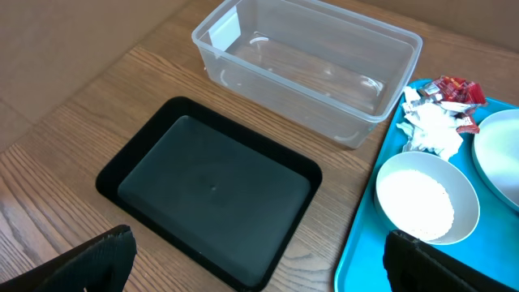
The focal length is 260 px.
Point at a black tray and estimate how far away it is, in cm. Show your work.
Location: (216, 186)
Opposite edges: (125, 145), (292, 234)
Apparent size = √((292 − 125)² + (234 − 145)²) = 189 px
True size ≈ 27.1 cm
Depth = focal length × true size / apparent size = 260 × 27.1 / 189 = 37.3 cm
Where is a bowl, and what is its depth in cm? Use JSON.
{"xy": [496, 140], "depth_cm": 40.4}
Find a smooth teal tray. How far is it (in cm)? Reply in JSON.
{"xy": [487, 251], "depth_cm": 33.2}
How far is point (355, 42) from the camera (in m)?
0.447
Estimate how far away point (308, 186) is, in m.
0.384
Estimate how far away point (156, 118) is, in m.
0.411
